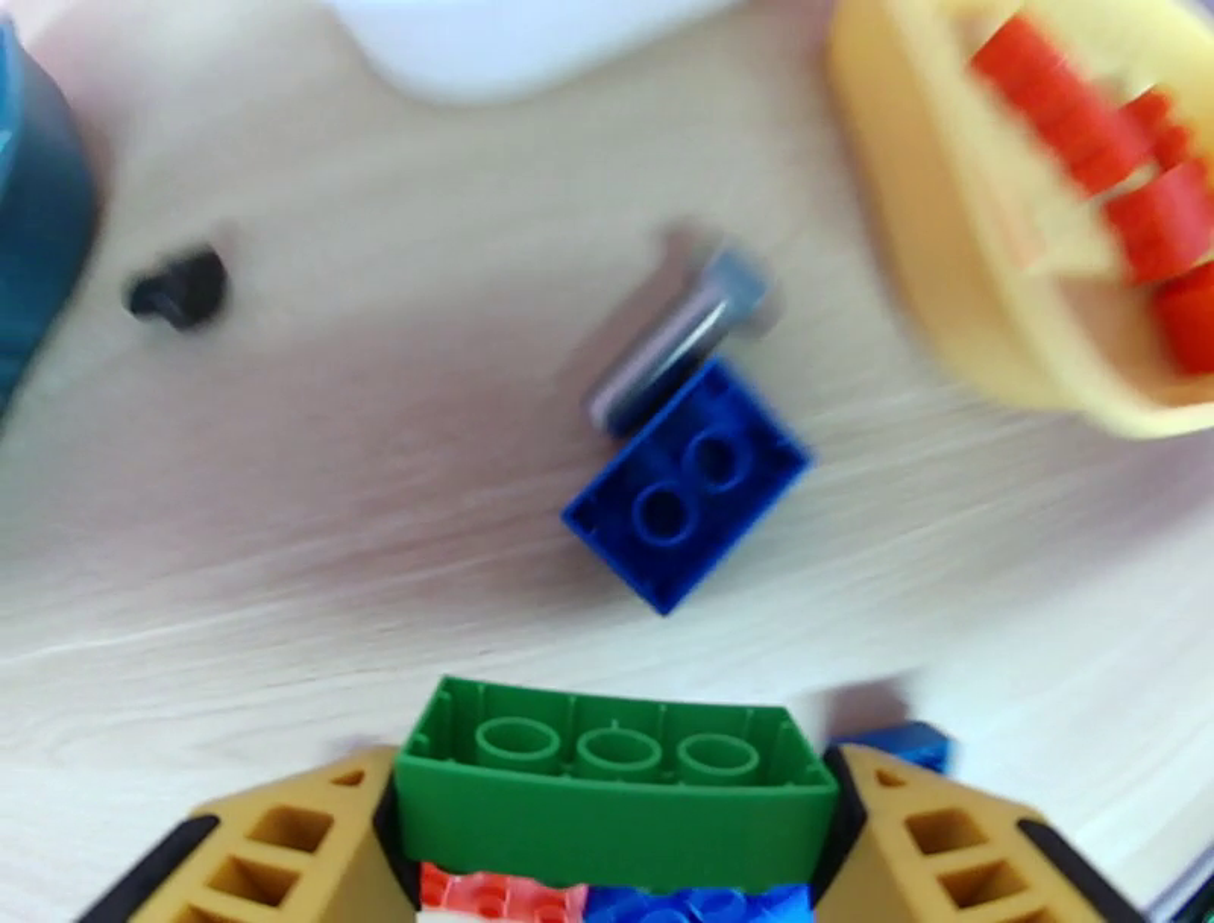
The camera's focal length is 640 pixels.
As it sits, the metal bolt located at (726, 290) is 0.02 metres tall.
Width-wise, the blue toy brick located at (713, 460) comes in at 0.03 metres.
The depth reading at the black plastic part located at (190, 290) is 0.13 metres.
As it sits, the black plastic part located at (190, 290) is 0.02 metres tall.
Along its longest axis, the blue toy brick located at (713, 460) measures 0.05 metres.
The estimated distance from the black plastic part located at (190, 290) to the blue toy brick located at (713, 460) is 0.14 metres.
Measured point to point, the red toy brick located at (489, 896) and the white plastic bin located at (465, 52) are 0.21 metres apart.
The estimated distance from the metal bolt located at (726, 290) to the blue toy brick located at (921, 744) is 0.12 metres.
